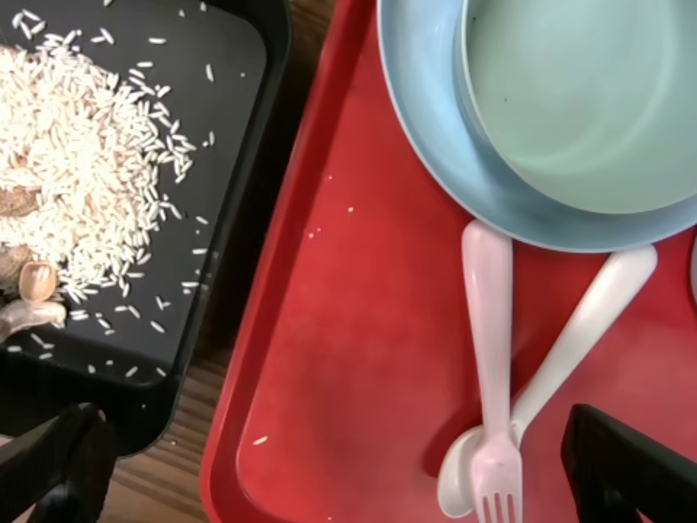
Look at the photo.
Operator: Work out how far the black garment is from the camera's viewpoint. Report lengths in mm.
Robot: I'd need a view that shows the black garment, and this one doesn't.
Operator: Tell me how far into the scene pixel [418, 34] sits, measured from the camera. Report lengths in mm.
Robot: About 188 mm from the camera.
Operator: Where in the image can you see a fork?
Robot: [491, 334]
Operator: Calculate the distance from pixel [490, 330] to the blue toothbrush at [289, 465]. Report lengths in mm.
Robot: No blue toothbrush in view, so I can't say.
